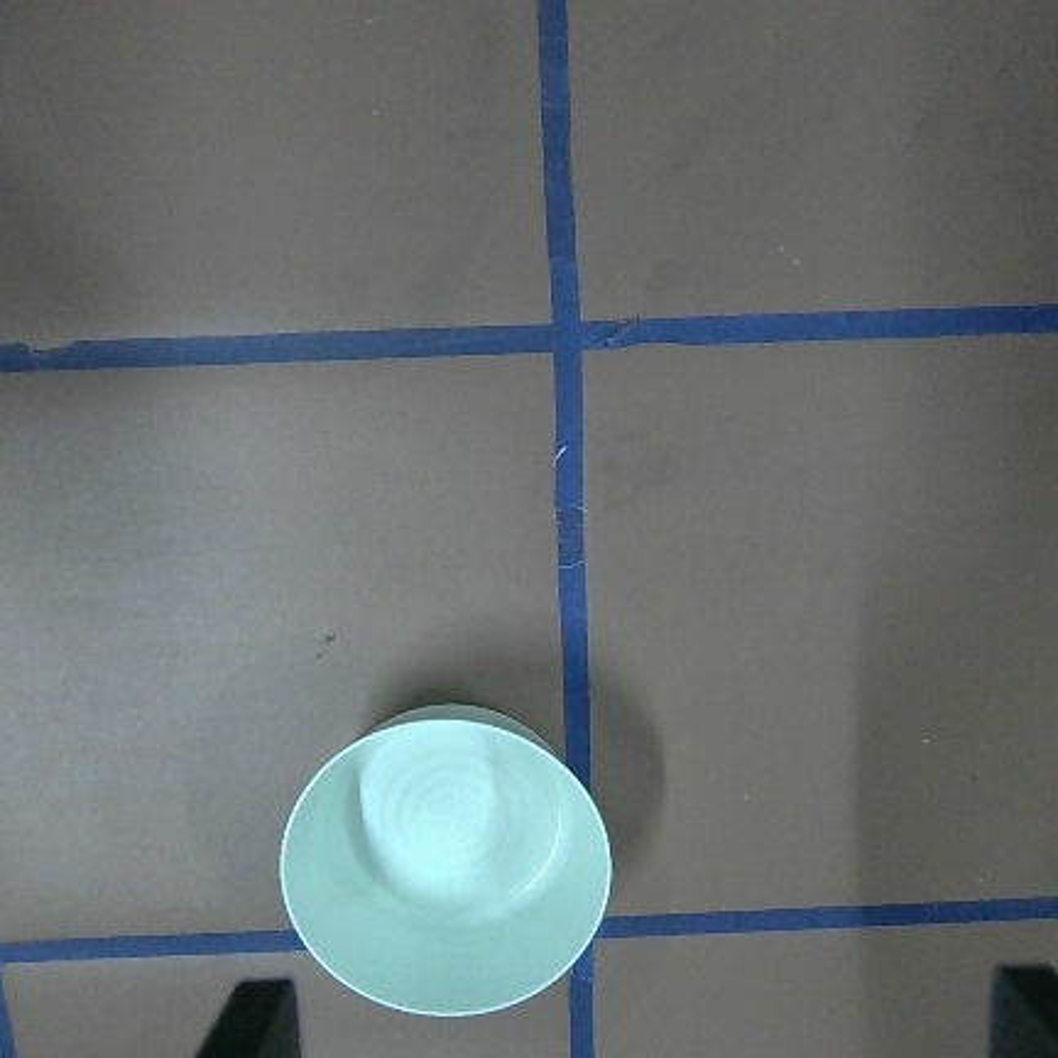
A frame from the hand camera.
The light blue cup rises 3.9 cm from the work surface.
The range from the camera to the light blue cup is 45.8 cm.
